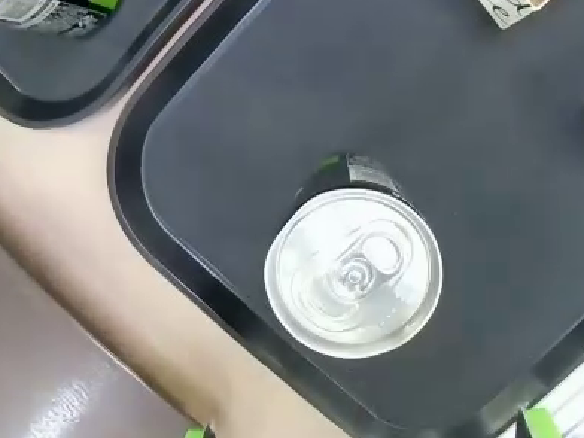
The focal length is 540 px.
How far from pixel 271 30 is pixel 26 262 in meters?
0.192

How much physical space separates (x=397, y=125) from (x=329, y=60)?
0.046 meters

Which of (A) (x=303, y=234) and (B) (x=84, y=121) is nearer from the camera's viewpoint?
(A) (x=303, y=234)

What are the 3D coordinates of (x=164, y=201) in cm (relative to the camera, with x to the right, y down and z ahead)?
(-6.7, -1.0, 27.9)

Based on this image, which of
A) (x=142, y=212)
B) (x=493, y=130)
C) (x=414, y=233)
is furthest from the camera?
(x=142, y=212)

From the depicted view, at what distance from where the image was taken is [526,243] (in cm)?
26.5

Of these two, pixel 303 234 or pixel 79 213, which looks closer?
pixel 303 234

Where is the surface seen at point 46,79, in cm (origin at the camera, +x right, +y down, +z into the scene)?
(-13.6, -7.9, 27.2)

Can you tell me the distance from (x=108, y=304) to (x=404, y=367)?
0.566 ft

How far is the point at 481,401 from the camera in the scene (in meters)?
0.283

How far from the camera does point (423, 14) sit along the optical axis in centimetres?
24.8

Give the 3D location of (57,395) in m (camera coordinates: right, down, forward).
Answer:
(-0.153, 0.107, 0.310)

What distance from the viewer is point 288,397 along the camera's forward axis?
29.6 cm

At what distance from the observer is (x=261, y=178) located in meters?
0.271

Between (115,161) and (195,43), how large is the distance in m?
0.071

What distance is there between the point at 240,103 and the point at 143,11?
0.239 ft

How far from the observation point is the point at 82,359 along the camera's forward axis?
30.2 cm

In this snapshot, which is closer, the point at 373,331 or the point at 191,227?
the point at 373,331

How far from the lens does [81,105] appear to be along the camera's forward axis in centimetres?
27.0

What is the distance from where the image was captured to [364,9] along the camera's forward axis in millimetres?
251

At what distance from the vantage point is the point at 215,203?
0.276 meters

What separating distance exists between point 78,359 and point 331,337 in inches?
8.28

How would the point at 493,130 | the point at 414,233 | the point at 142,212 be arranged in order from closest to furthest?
the point at 414,233, the point at 493,130, the point at 142,212
